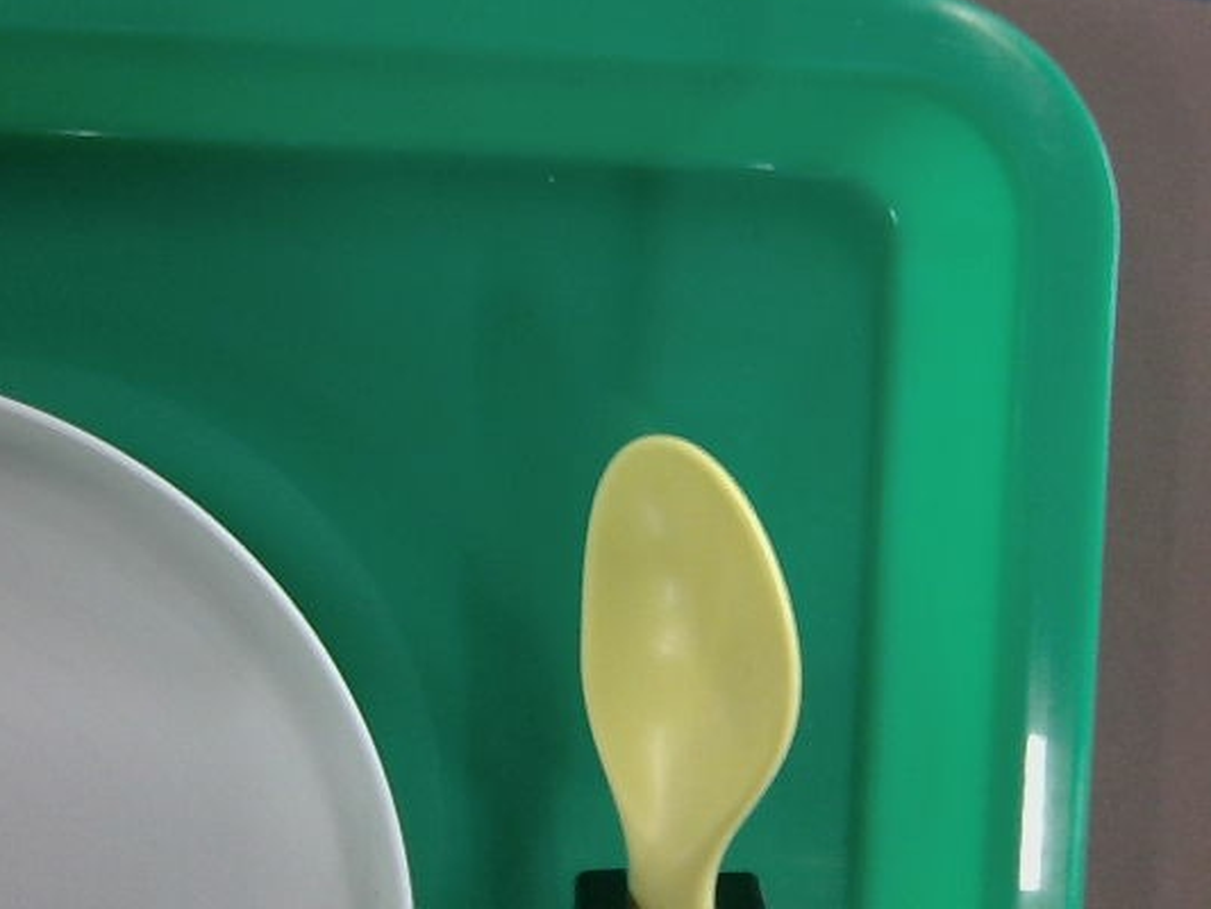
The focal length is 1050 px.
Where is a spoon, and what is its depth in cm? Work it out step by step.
Pixel: (691, 648)
Opposite edges: (582, 672), (798, 672)
Span in pixels = 798 - 582 = 216 px
Real span ~ 3.2 cm
Distance = focal length * real span / span in pixels = 1050 * 3.2 / 216 = 15.6 cm
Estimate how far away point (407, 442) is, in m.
0.19
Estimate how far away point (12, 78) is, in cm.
16.7
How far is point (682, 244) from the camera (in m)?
0.19
